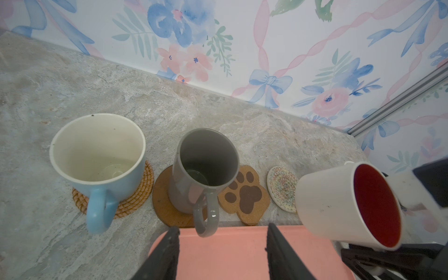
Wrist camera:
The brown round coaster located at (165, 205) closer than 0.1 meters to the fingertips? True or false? False
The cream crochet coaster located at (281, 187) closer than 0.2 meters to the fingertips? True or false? False
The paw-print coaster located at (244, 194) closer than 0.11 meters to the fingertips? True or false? False
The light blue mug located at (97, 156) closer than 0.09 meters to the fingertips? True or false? False
